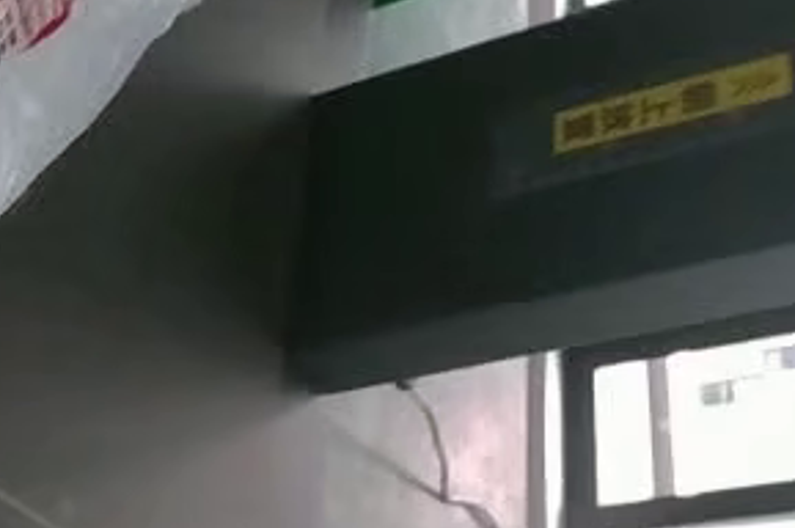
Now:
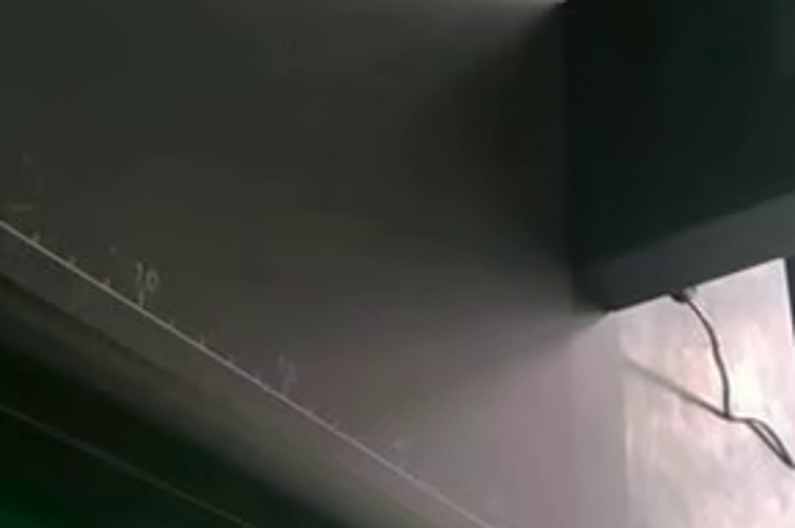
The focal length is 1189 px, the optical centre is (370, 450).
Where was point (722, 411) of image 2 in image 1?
[439, 494]
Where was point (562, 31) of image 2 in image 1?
[310, 125]
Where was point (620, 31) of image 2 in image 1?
[362, 134]
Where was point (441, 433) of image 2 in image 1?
[116, 501]
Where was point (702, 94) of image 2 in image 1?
[423, 206]
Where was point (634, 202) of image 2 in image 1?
[349, 297]
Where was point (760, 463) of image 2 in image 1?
out of view
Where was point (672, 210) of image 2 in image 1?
[381, 310]
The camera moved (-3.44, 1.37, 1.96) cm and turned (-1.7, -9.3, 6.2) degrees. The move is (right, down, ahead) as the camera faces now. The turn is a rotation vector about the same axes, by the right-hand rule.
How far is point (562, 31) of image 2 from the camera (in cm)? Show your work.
In image 1: (310, 125)
Lens distortion: small
Without the rotation = (310, 125) rotated by (1.7, 9.3, -6.2) degrees = (466, 84)
Disparity in x = 466 - 562 = -96 px
Pixels from centre = 466 - 370 = 96 px
Depth = (focal length * move right - pixels from centre * move ahead) / disparity = (1189 * (-3.44) - 96 * 1.96) / (-96) = (-4090.16 - 188.16) / (-96) = -4278.32 / (-96) = 44.6 cm
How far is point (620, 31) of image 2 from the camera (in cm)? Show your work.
In image 1: (362, 134)
Lens distortion: small
Without the rotation = (362, 134) rotated by (1.7, 9.3, -6.2) degrees = (520, 85)
Disparity in x = 520 - 620 = -100 px
Pixels from centre = 520 - 370 = 150 px
Depth = (focal length * move right - pixels from centre * move ahead) / disparity = (1189 * (-3.44) - 150 * 1.96) / (-100) = (-4090.16 - 294) / (-100) = -4384.16 / (-100) = 43.8 cm
